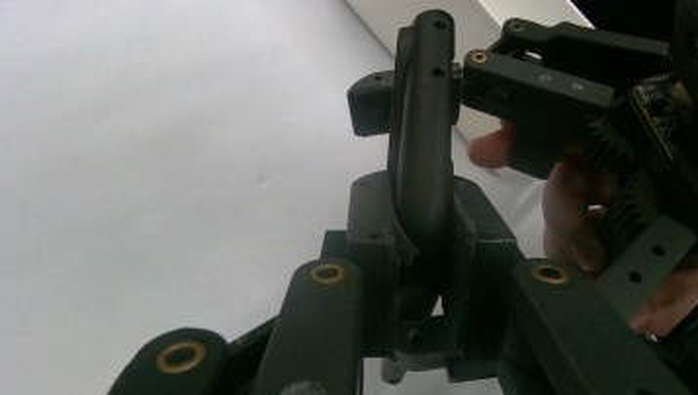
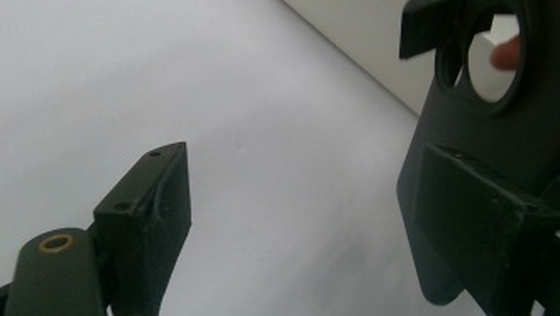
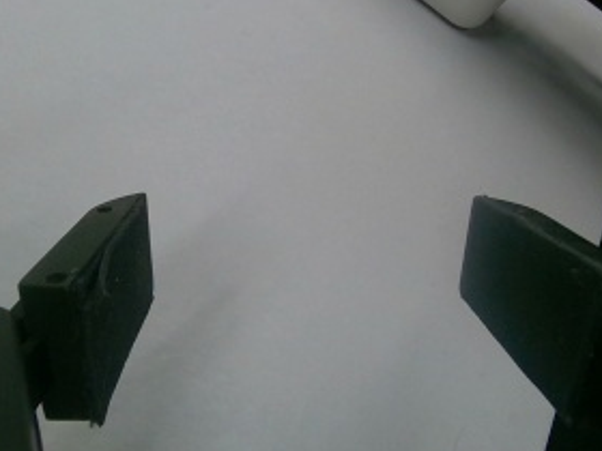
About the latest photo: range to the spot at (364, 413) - 167 mm
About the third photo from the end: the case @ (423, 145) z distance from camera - 95 mm
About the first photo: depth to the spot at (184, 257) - 239 mm
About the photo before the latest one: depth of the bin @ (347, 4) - 330 mm
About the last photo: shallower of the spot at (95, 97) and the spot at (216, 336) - The spot at (216, 336)
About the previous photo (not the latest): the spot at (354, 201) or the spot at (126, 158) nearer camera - The spot at (126, 158)
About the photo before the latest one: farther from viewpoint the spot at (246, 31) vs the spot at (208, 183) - The spot at (246, 31)
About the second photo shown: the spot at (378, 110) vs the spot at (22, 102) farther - The spot at (378, 110)
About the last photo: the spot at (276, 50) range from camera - 253 mm
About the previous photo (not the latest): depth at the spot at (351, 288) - 237 mm
